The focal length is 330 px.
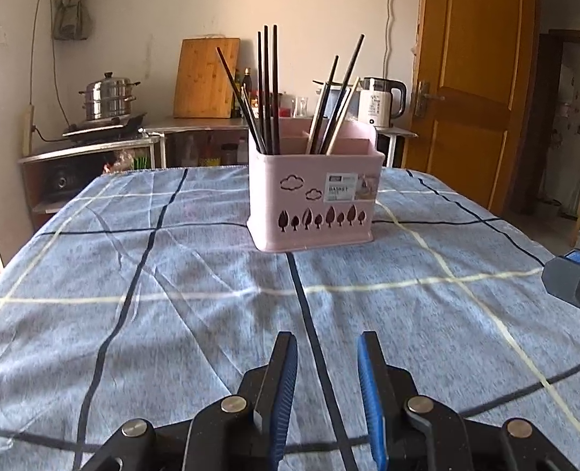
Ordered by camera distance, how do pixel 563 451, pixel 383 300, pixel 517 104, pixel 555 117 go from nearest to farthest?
pixel 563 451 → pixel 383 300 → pixel 517 104 → pixel 555 117

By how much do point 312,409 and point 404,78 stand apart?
1.943m

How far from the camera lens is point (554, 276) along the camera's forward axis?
112mm

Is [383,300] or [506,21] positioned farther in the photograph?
[506,21]

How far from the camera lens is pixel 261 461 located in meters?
0.063

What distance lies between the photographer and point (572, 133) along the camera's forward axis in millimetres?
2519

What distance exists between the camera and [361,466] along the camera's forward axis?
0.476 ft

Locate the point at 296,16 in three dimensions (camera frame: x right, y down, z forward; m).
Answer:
(-0.004, -1.173, 1.488)

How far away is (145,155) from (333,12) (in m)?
1.216

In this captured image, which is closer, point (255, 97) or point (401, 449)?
point (401, 449)

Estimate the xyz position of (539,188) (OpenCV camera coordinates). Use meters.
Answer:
(2.570, -0.543, 2.703)

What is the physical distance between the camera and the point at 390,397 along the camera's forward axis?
0.077m

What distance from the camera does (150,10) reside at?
135.4 cm

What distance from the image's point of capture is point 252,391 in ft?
0.284

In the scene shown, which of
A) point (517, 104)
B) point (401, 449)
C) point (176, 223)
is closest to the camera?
point (401, 449)

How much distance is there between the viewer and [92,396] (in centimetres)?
17.4

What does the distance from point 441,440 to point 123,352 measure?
229 millimetres

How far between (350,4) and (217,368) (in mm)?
1901

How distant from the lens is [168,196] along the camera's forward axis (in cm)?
53.0

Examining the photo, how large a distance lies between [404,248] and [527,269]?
17.1 centimetres

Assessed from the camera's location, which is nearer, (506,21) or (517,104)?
(506,21)

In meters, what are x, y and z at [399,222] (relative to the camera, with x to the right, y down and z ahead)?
(0.158, -0.020, 0.459)

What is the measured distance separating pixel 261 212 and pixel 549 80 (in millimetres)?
3452
